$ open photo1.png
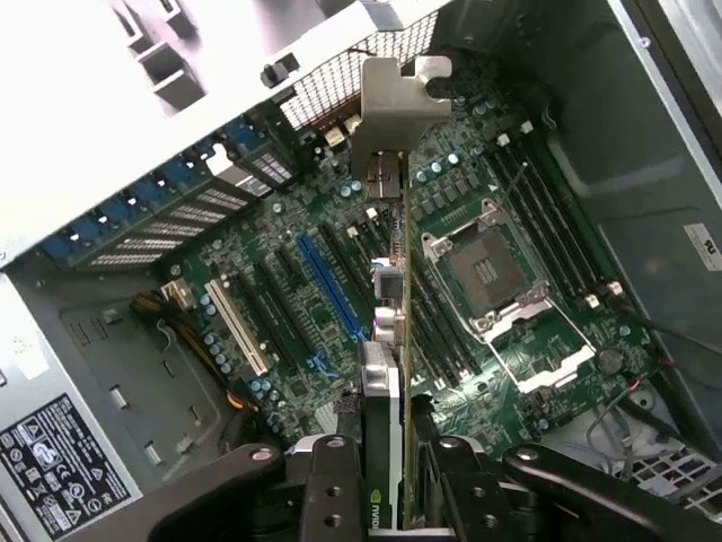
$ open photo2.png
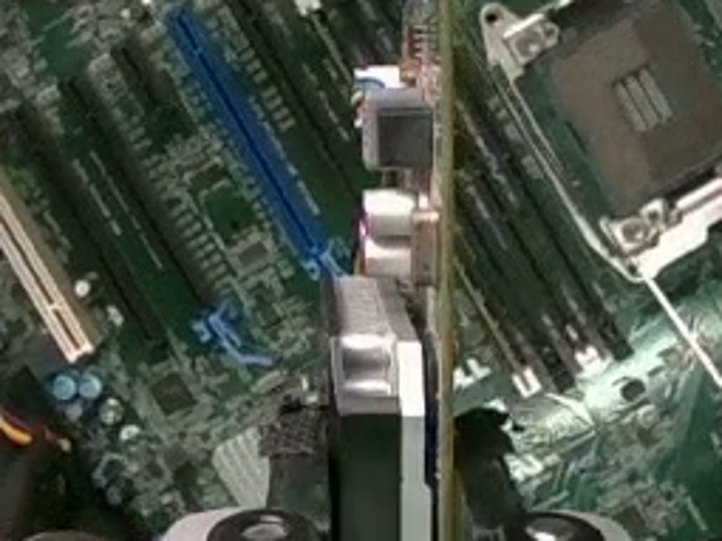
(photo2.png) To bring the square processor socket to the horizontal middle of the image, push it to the left.
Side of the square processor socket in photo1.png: right.
